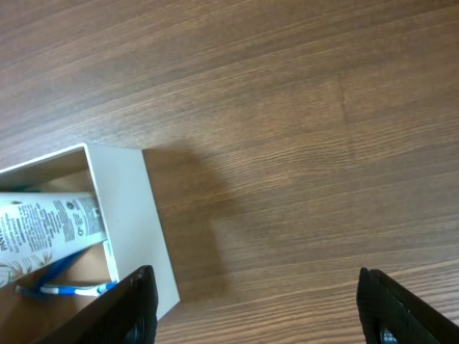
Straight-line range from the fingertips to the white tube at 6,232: 9.3in.
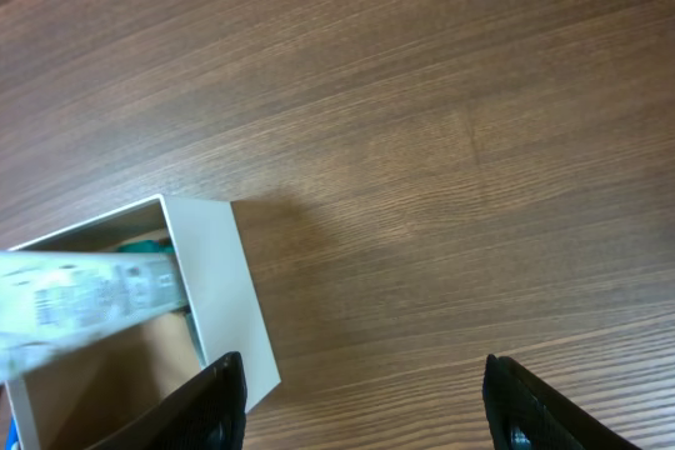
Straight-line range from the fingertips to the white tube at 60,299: 9.2in.
